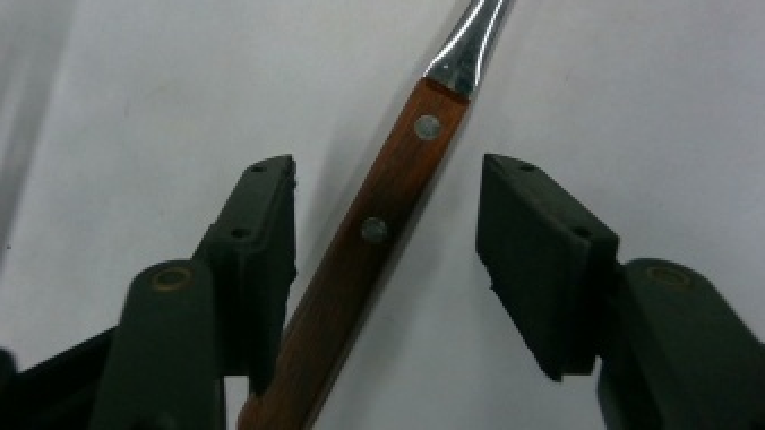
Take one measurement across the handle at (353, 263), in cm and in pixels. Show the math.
Actual size ≈ 1.3 cm
Opposite edges: (329, 250), (379, 277)
Size in the image = √((379 - 329)² + (277 - 250)²) = 57 px
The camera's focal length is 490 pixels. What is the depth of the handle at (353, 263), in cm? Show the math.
Distance = focal length · actual size / size in the image = 490 · 1.3 / 57 = 11.2 cm
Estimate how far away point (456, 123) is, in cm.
11.4
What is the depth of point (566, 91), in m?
0.120
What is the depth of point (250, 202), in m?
0.082
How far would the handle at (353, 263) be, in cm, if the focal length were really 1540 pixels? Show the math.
Distance = focal length · actual size / size in the image = 1540 · 1.3 / 57 = 35.1 cm
